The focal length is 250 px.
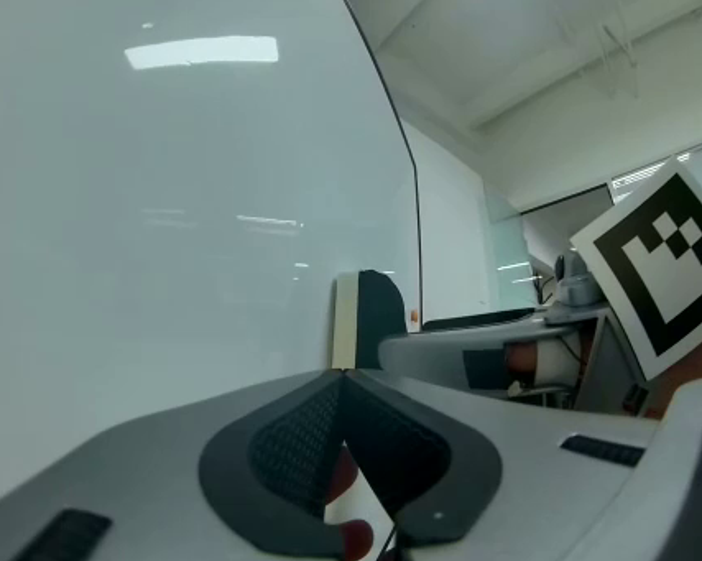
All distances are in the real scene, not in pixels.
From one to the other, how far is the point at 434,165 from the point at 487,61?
138.0 centimetres

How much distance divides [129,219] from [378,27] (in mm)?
2134

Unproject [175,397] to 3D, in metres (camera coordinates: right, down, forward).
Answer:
(-0.067, 0.047, 0.081)

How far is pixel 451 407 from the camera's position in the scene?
0.250 ft

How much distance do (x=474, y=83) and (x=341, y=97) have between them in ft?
8.72

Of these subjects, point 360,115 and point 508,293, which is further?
point 508,293

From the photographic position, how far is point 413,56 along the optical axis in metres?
1.62

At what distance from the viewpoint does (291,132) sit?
0.488ft

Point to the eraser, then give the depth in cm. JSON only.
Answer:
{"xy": [367, 311], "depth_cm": 18.6}

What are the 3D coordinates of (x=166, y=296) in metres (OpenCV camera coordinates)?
(-0.069, 0.008, 0.081)

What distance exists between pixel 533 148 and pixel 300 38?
9.875 ft

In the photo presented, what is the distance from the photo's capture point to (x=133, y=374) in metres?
0.07

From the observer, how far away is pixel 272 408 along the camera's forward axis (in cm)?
7.4

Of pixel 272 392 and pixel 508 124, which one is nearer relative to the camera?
pixel 272 392

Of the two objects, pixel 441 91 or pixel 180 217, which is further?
pixel 441 91

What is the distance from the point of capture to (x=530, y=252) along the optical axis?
2393mm

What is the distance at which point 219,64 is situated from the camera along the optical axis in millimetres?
90

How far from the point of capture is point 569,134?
175.7 cm
